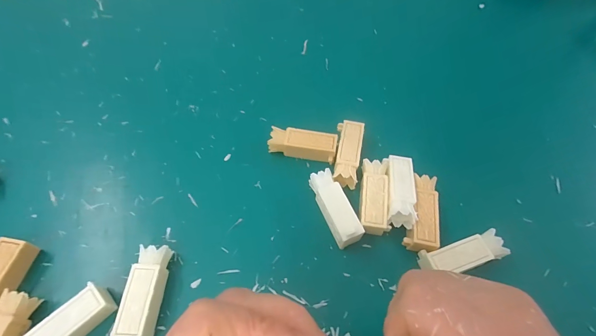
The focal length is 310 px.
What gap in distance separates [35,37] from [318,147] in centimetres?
37.1

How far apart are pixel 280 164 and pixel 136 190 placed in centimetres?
12.8

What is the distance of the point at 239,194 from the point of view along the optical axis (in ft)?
0.887

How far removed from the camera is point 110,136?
0.298m

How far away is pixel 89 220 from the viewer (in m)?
0.254

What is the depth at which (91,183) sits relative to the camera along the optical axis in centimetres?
27.2

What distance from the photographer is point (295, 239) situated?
25.1 centimetres

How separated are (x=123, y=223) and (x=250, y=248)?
0.352 ft

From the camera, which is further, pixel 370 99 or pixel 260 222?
pixel 370 99

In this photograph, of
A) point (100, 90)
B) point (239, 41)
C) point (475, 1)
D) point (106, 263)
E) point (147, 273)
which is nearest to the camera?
point (147, 273)

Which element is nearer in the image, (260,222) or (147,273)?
(147,273)

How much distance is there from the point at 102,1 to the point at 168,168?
0.287m

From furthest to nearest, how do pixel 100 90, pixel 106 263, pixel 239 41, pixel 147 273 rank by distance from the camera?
pixel 239 41, pixel 100 90, pixel 106 263, pixel 147 273

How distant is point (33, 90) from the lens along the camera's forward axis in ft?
1.080

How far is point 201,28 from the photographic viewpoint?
0.388 meters

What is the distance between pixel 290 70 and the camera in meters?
0.349

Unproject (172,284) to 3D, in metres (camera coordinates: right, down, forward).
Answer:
(-0.093, 0.086, 0.230)

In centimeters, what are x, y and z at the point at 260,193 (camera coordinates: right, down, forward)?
(-3.3, 2.2, 27.1)

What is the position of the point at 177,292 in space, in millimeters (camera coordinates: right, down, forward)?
(-88, 91, 227)

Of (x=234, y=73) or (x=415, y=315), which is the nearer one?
(x=415, y=315)

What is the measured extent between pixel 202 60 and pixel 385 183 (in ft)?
0.816

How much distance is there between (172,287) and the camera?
229 millimetres

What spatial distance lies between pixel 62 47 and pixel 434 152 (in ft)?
1.437
